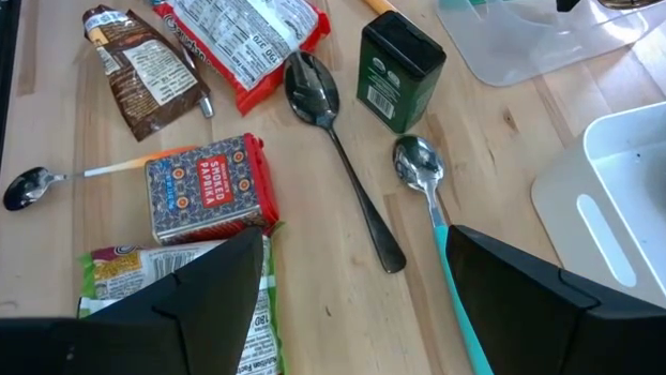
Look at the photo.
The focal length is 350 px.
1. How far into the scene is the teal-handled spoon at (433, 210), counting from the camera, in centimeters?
Roughly 27.8 centimeters.
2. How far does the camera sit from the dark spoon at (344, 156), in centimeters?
Roughly 29.5 centimeters.
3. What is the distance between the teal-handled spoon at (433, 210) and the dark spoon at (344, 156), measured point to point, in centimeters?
Roughly 8.5 centimeters.
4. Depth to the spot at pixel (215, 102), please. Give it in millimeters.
Roughly 319 millimeters.
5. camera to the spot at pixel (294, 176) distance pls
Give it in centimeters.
Roughly 29.4 centimeters.
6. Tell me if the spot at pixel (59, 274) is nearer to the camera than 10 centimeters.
No.
